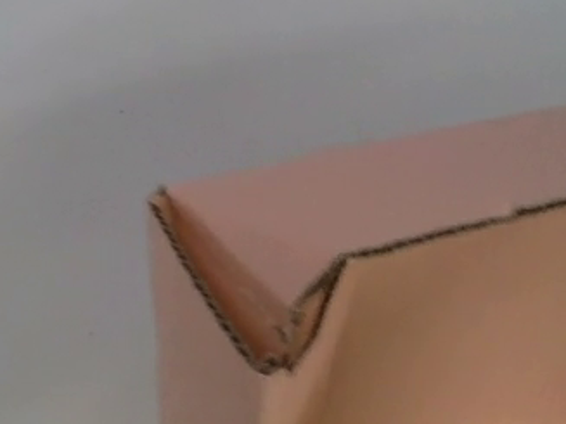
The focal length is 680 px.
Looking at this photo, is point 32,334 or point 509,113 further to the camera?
point 509,113

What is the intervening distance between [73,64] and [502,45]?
8.45 inches

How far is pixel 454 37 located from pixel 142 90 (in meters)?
0.16

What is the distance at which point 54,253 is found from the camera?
0.28 metres

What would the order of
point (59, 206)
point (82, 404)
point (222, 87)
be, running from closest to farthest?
point (82, 404)
point (59, 206)
point (222, 87)

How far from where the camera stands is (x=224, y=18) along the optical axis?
0.35m

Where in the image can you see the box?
(457, 333)

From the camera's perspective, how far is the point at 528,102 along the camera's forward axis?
0.35 metres

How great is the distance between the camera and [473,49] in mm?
361

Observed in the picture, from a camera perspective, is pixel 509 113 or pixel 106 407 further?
pixel 509 113

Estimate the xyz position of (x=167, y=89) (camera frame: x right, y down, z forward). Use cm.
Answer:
(-5.7, -5.9, 32.7)

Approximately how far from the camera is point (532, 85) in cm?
35.5

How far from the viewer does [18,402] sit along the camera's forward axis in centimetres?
25.4

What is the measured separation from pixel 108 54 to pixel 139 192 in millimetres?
79

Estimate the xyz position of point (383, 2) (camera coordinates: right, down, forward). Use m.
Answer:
(0.050, -0.108, 0.368)

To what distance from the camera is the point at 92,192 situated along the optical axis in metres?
0.30

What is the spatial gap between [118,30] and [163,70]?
33 mm

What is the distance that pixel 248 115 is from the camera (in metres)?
0.33
